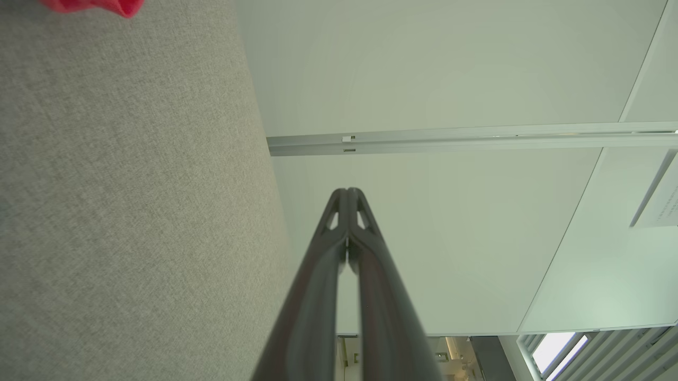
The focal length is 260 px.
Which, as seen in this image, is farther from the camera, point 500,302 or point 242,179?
point 500,302

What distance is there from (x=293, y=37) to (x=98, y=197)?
579 millimetres

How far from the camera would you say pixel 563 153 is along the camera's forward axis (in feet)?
2.233

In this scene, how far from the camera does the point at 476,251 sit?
87.1 centimetres

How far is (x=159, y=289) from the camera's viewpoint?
7.01 inches

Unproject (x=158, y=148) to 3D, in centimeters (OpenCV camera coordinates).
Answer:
(-12.6, -2.4, 17.9)

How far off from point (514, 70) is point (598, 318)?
111.3 centimetres

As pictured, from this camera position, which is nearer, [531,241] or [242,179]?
[242,179]

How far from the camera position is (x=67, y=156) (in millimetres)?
122

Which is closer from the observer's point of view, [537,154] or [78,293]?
[78,293]

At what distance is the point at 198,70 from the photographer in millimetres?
225

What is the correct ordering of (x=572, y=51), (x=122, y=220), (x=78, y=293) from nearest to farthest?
(x=78, y=293), (x=122, y=220), (x=572, y=51)

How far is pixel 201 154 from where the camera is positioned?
22.6 cm

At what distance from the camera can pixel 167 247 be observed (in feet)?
0.611

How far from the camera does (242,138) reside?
306 millimetres

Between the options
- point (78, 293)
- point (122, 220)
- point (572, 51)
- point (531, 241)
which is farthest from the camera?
point (531, 241)

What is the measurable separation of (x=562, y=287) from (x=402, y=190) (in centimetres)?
73.5

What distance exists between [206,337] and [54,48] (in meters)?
0.234

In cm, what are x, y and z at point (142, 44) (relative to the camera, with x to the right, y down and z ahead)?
(-13.0, -9.2, 16.5)

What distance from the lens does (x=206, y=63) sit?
0.776 ft

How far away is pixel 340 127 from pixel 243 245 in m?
0.478

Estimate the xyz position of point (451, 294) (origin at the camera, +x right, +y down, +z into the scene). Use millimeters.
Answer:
(438, 435, 994)

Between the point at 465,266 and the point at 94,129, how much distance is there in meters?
1.026
